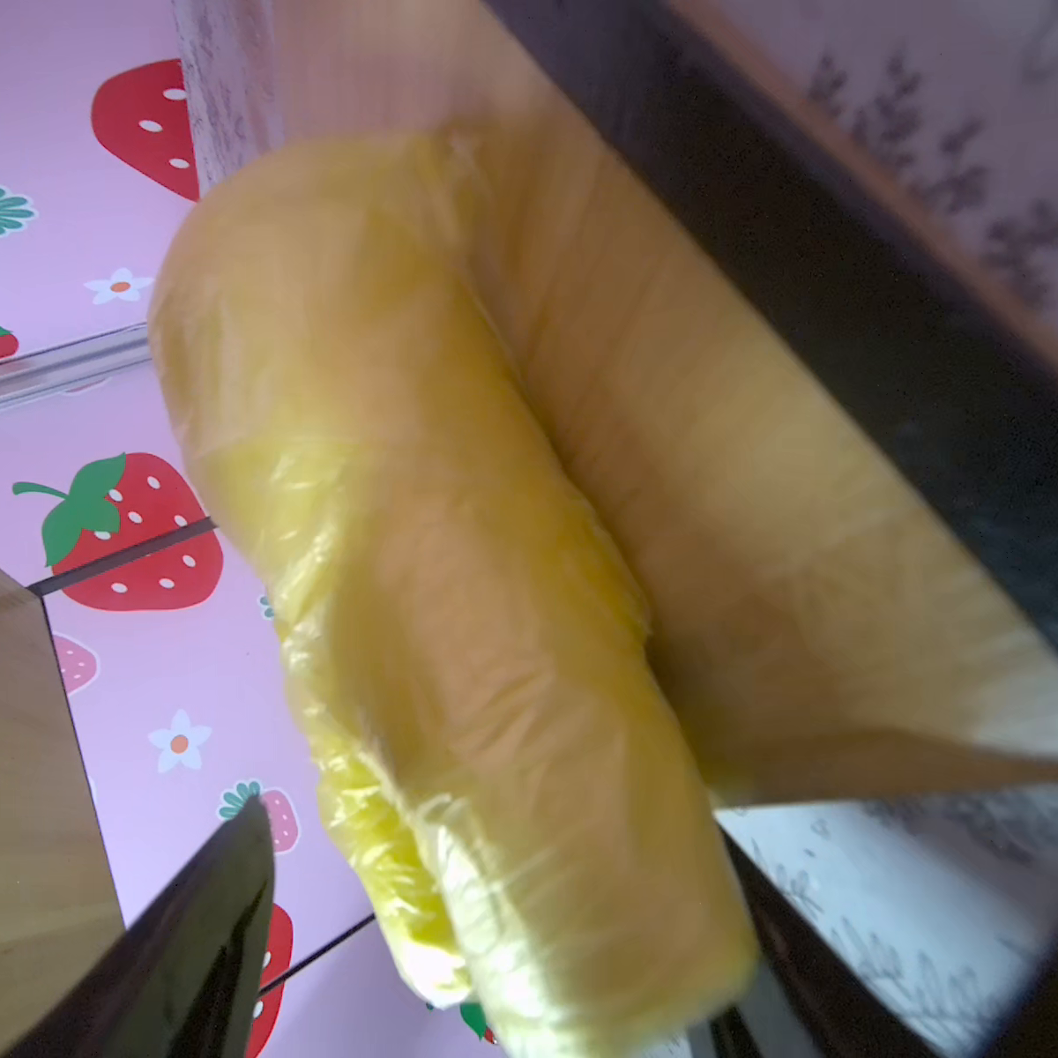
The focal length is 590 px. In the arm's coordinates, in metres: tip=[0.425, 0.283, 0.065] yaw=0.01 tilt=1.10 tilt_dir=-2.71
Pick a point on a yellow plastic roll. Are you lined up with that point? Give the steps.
Yellow plastic roll: at (322, 317)
Where the gripper would land if it went straight down: (711, 699)
Offset right in the picture ~ -0.050 m
Offset up in the picture ~ 0.062 m
Picture right, in the arm's axes = (cos(yaw), sin(yaw)) = (cos(0.01), sin(0.01)) = (1.000, 0.010)
Picture up, in the arm's axes = (-sin(yaw), cos(yaw)) = (-0.010, 1.000)
Move = offset right * picture right + offset up * picture up = -0.050 * (1.000, 0.010) + 0.062 * (-0.010, 1.000) = (-0.051, 0.061) m
Goal = tip + move = (0.425, 0.283) + (-0.051, 0.061) = (0.374, 0.344) m
Length of the move = sqrt((-0.051)**2 + 0.061**2) = 0.080 m
Lined up (within 0.02 m)? 0.080 >= 0.02, so no
